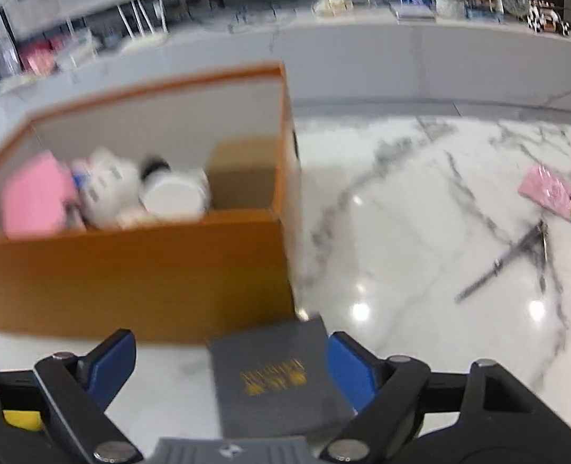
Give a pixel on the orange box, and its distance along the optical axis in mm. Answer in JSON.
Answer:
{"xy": [134, 278], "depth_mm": 220}

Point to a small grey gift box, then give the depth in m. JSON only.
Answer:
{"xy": [277, 384], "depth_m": 0.212}

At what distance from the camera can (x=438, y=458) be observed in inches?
2.13

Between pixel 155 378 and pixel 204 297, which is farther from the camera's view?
pixel 155 378

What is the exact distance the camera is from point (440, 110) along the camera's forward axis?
132.9 centimetres

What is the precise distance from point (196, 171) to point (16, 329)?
25.0cm

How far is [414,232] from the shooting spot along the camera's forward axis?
0.334 metres

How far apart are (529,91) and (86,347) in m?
1.643

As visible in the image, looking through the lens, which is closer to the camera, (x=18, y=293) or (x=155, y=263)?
(x=155, y=263)

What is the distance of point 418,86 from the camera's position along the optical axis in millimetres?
1356

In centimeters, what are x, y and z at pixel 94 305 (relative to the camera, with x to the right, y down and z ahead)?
(-12.9, 5.0, 24.3)

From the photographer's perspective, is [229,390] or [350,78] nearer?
[229,390]

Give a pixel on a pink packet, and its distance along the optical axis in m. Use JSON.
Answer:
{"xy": [557, 196], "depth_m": 0.340}

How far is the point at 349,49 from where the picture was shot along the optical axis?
1.296 m

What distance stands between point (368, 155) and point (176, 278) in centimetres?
28.0

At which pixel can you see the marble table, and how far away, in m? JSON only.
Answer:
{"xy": [398, 215], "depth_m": 0.352}

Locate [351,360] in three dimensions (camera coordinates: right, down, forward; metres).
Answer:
(0.020, 0.037, 0.112)

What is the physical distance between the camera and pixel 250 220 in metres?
0.189

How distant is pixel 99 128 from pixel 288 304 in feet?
0.969

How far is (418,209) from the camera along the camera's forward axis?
13.96 inches

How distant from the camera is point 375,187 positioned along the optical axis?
38.4 cm
